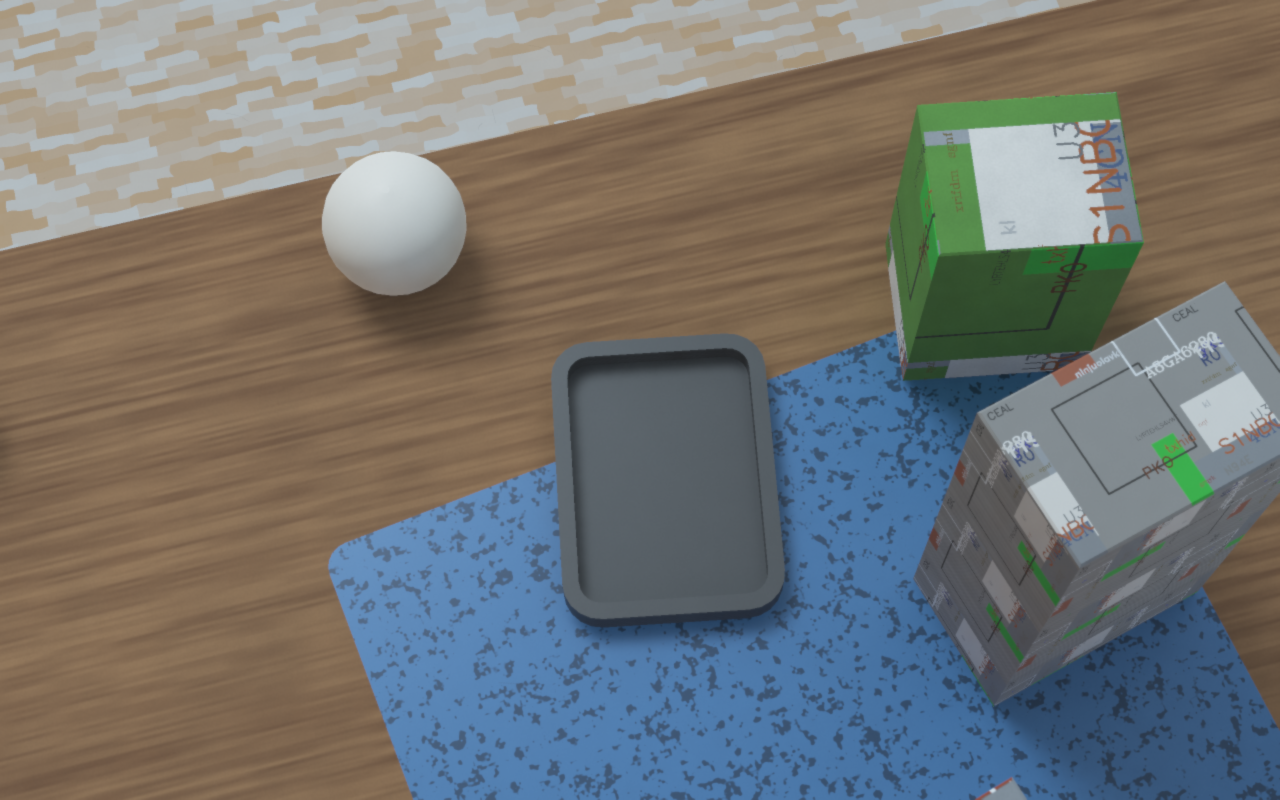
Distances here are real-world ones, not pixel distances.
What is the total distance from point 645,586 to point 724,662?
4.2 centimetres

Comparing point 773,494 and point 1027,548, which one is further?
point 773,494

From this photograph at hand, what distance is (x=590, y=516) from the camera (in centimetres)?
80.1

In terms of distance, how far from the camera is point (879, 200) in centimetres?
85.5

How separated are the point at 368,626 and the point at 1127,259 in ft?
1.023

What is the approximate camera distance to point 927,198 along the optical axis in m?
0.735

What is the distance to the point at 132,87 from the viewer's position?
177.2cm

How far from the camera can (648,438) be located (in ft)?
2.667

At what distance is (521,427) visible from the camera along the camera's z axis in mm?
819

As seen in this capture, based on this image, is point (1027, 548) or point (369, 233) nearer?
point (1027, 548)

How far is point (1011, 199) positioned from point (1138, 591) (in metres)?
0.143

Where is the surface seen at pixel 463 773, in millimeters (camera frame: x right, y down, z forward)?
(-65, 138, 766)

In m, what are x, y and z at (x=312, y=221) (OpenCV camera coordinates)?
(-0.135, -0.073, 0.854)

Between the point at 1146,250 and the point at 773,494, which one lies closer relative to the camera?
the point at 773,494

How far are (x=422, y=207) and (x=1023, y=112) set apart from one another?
0.752ft

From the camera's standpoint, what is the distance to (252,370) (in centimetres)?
82.9

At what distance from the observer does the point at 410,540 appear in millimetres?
801

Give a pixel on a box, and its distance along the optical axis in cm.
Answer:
(1105,492), 62.4 cm
